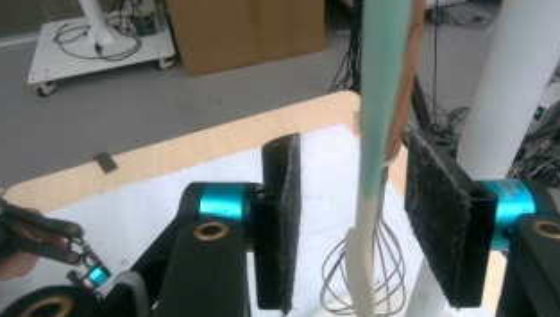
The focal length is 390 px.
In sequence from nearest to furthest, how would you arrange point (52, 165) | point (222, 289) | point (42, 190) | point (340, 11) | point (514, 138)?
1. point (222, 289)
2. point (514, 138)
3. point (42, 190)
4. point (52, 165)
5. point (340, 11)

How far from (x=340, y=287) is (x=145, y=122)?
4.829 ft

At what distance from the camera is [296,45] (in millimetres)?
2042

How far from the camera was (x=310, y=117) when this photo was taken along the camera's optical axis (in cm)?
68.9

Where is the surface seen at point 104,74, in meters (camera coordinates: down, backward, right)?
(-0.426, -2.033, -0.878)

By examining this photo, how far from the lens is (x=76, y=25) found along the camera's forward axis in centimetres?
227.4

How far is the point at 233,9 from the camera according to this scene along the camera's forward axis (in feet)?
5.966

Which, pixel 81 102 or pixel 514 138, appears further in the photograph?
pixel 81 102

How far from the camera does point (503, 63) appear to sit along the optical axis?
0.338 feet

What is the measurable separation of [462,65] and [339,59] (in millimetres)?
641

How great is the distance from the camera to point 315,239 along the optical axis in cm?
48.7

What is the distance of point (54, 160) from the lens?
1.598 m

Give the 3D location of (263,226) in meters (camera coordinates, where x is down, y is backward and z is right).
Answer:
(0.013, -0.078, -0.003)

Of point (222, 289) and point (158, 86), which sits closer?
point (222, 289)

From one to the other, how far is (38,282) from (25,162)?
4.379ft

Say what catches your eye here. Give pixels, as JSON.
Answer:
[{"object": "hanging mint spatula", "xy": [381, 99]}]

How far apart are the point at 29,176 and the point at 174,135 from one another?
54.2 centimetres

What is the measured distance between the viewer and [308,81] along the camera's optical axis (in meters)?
1.874
